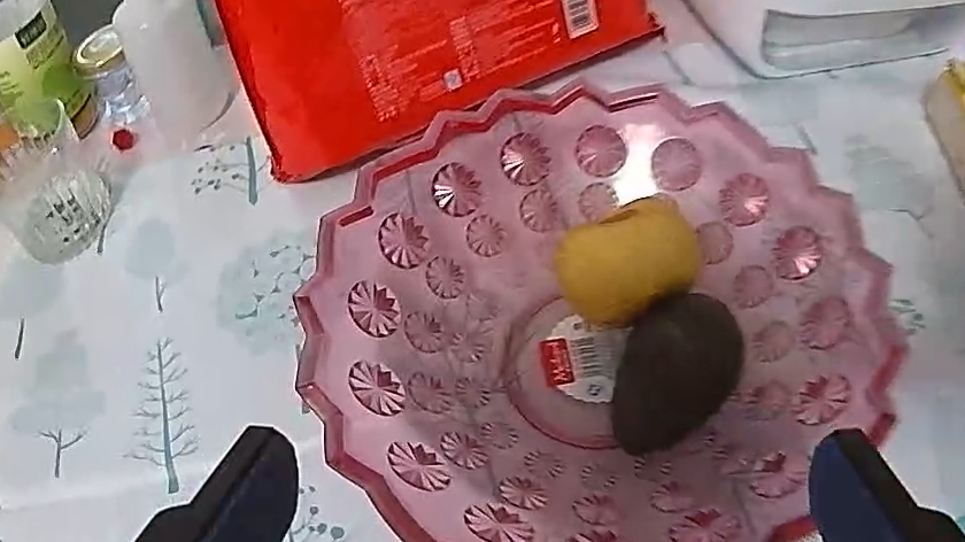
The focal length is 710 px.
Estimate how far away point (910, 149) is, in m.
0.462
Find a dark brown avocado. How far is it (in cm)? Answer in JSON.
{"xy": [679, 377], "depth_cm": 30.4}
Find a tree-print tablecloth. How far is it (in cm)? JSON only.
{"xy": [33, 388], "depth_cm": 34.5}
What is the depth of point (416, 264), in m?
0.360
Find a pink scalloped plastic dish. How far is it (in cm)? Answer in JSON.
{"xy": [435, 388], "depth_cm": 33.2}
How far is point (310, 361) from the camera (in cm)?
29.0
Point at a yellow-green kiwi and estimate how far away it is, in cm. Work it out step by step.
Pixel: (627, 264)
Endpoints: (562, 293), (696, 233)
Size in pixels = √((696 - 562)² + (293 - 233)²) = 147 px
True size ≈ 7.1 cm
Depth = focal length · true size / size in pixels = 710 · 7.1 / 147 = 34.3 cm
